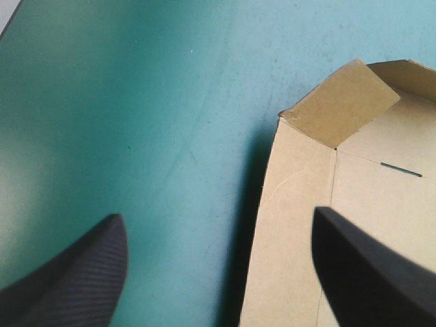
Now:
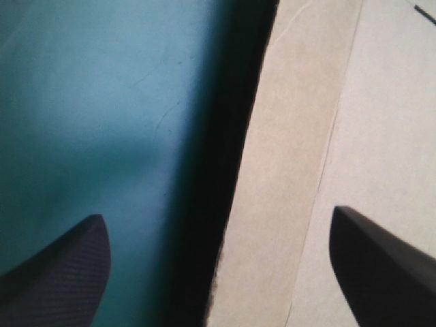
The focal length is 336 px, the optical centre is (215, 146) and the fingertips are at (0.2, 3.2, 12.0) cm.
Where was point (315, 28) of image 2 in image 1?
[294, 191]
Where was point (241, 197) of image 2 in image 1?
[250, 294]
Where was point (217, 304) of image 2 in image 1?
out of view
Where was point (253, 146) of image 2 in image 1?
[255, 263]
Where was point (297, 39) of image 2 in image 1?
[280, 200]
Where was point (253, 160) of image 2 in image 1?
[257, 271]
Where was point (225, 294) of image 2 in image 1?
out of view
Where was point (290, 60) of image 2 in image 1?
[276, 212]
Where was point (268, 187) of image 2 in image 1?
[271, 289]
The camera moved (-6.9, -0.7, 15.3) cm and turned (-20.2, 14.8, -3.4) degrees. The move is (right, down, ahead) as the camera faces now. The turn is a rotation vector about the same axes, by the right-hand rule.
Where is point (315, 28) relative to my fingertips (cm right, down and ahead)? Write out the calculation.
In image 1: (294, 191)
Lens distortion: small
Without the rotation = (294, 191) rotated by (20.2, -14.8, 3.4) degrees = (206, 73)
Parallax in x = 206 - 315 = -109 px
Pixels from centre = 206 - 215 = -9 px
Depth = (focal length * move right - pixels from centre * move ahead) / parallax = (336 * (-6.9) - (-9) * 15.3) / (-109) = (-2318.4 - (-137.7)) / (-109) = -2180.7 / (-109) = 20.0 cm
Right of the camera = (x - centre x) * depth / focal length = (315 - 215) * 20.0 / 336 = 6.0 cm
Down from the camera = (y - centre y) * depth / focal length = (28 - 146) * 20.0 / 336 = -7.0 cm
Offset = (right, down, depth) - fingertips = (6.0, -7.0, 20.0) - (0.2, 3.2, 12.0) = (5.8, -10.2, 8.0) cm
If I closed now, would that point be between the fingertips? no
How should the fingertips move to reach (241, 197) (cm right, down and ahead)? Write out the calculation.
In image 1: (250, 294)
Lens distortion: small
Without the rotation = (250, 294) rotated by (20.2, -14.8, 3.4) degrees = (158, 166)
Parallax in x = 158 - 241 = -83 px
Pixels from centre = 158 - 215 = -57 px
Depth = (focal length * move right - pixels from centre * move ahead) / parallax = (336 * (-6.9) - (-57) * 15.3) / (-83) = (-2318.4 - (-872.1)) / (-83) = -1446.3 / (-83) = 17.4 cm
Right of the camera = (x - centre x) * depth / focal length = (241 - 215) * 17.4 / 336 = 1.3 cm
Down from the camera = (y - centre y) * depth / focal length = (197 - 146) * 17.4 / 336 = 2.6 cm
Offset = (right, down, depth) - fingertips = (1.3, 2.6, 17.4) - (0.2, 3.2, 12.0) = (1.1, -0.6, 5.4) cm
If I closed now, would that point be between the fingertips? no
